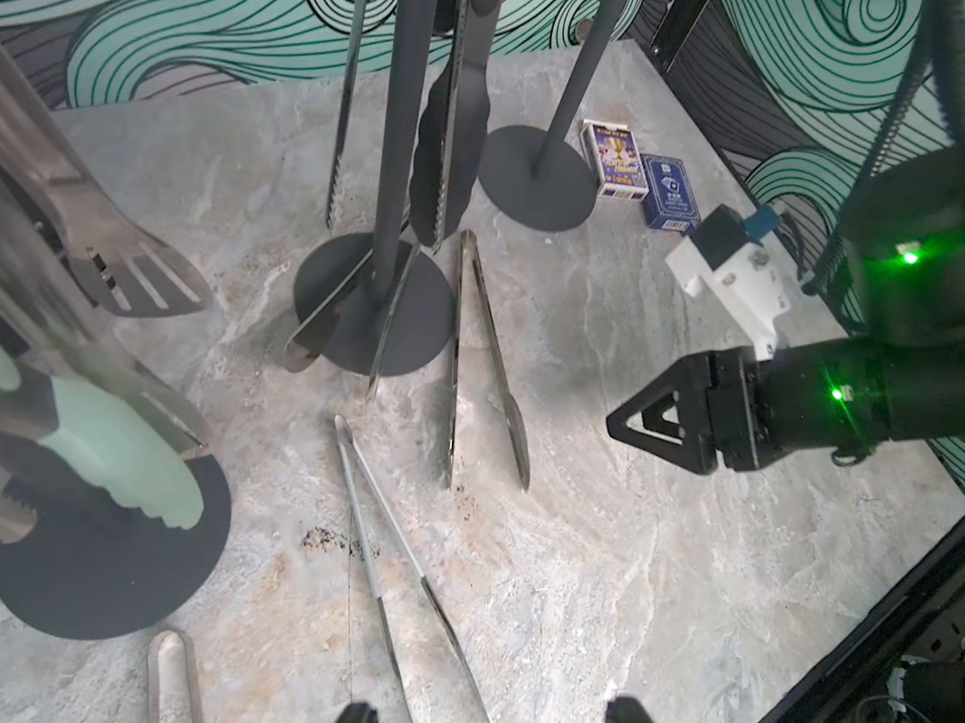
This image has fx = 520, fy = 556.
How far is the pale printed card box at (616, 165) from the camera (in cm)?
65.3
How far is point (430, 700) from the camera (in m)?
0.369
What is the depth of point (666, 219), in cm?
60.9
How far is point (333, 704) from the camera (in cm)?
35.2
